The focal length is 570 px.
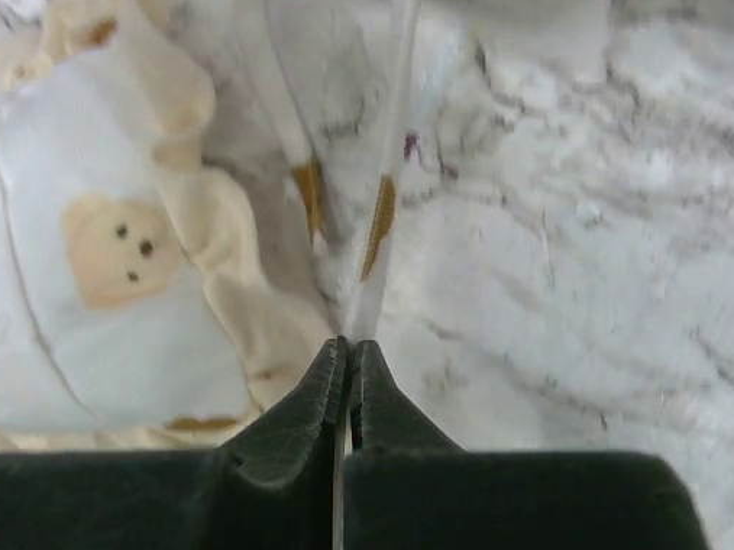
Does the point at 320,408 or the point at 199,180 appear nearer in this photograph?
the point at 320,408

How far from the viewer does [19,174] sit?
17.1cm

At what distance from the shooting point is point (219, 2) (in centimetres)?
20.2

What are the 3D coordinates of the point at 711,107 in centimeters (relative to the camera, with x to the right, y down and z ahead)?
(9.8, -4.8, 15.9)

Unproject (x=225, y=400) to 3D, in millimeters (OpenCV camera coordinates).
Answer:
(-48, 42, 193)

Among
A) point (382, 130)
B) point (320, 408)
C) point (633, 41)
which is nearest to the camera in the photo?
point (320, 408)

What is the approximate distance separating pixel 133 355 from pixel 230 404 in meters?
0.04

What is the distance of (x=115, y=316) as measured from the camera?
17.7 cm

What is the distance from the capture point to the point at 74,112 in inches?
6.72

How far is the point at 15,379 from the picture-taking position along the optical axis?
181 millimetres

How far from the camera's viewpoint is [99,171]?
170 millimetres

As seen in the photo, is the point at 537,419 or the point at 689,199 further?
the point at 537,419

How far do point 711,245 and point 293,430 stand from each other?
0.14m

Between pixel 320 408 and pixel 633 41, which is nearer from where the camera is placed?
pixel 320 408

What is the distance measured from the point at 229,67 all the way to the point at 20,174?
0.256ft

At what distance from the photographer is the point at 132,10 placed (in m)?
0.16

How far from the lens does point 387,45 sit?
185 millimetres

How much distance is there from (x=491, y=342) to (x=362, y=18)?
0.380 ft

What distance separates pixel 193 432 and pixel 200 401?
14 millimetres

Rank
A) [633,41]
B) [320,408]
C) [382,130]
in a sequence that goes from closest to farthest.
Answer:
[320,408]
[633,41]
[382,130]

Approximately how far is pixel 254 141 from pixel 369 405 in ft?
0.45

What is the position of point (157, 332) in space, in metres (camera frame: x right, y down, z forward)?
(-0.067, 0.018, 0.181)

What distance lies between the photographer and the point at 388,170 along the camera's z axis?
190 mm
